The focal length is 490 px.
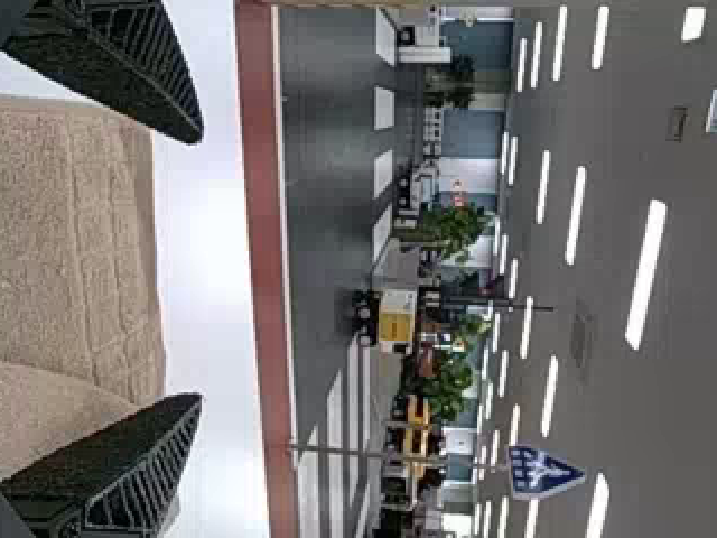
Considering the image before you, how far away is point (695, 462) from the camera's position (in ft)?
9.543

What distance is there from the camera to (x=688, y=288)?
311.5cm

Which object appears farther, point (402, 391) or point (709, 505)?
point (402, 391)

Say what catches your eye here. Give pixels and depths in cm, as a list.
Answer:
- towel [77,245]: 29.8 cm

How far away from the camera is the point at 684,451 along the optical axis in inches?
120.42

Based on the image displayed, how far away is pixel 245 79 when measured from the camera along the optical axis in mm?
2457

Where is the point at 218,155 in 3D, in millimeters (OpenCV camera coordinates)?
(-132, -108, 474)

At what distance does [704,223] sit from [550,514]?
4.749 meters

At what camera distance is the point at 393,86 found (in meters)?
7.807

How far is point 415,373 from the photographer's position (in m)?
11.396

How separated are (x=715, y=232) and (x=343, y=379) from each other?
3.713m

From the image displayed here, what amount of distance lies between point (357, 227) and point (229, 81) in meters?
5.149

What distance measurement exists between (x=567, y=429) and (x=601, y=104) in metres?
3.944

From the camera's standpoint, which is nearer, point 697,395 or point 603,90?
point 697,395

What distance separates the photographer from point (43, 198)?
272 millimetres

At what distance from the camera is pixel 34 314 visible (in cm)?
27.1

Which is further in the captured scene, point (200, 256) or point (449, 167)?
point (449, 167)

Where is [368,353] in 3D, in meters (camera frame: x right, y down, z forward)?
(0.151, 1.144, 6.633)
